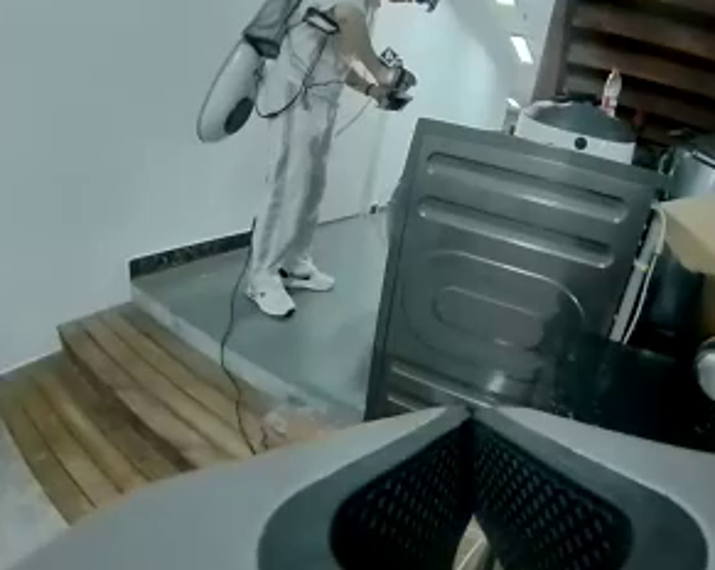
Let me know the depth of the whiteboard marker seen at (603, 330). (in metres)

Not in frame.

Does the photo show a metal appliance?

Yes.

Find a person and give the pixel.

(325, 87)

